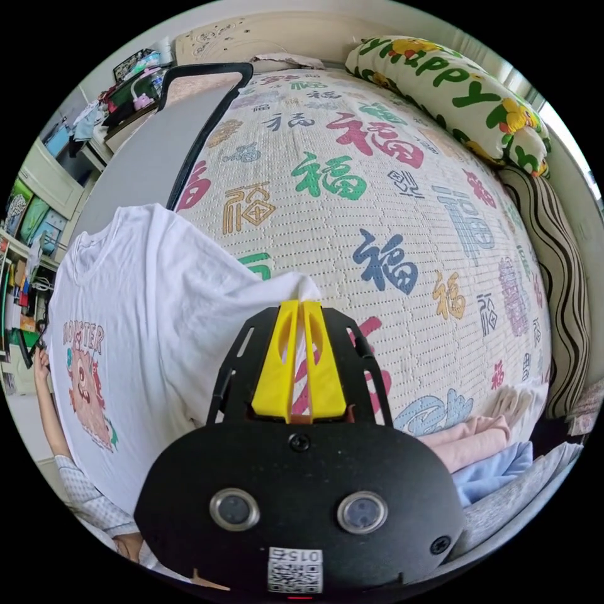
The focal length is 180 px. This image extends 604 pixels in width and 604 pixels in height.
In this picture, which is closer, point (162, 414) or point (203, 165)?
point (162, 414)

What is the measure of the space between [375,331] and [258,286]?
0.567 ft

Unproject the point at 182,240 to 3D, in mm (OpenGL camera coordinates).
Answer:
(-210, 115, -256)

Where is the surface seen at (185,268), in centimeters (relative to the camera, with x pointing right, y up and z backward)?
(-18.7, 5.9, -24.6)

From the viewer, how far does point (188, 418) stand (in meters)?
0.203

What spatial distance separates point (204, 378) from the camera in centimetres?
21.7

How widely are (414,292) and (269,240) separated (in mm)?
239

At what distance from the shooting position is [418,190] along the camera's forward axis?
0.286 meters

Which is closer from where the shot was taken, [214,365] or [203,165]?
[214,365]

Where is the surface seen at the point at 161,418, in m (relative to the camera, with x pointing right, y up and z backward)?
(-0.222, -0.178, -0.191)

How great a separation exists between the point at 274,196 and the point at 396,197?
9.05 inches

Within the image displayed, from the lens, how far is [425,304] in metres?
0.243

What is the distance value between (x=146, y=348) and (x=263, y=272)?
0.223 m

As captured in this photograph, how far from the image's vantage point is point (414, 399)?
22.0 centimetres

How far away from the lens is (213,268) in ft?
0.804

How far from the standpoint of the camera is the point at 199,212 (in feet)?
0.881

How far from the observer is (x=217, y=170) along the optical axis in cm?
28.9

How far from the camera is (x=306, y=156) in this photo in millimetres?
286

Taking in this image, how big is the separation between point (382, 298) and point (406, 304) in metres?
0.041

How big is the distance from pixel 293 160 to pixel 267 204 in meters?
0.132
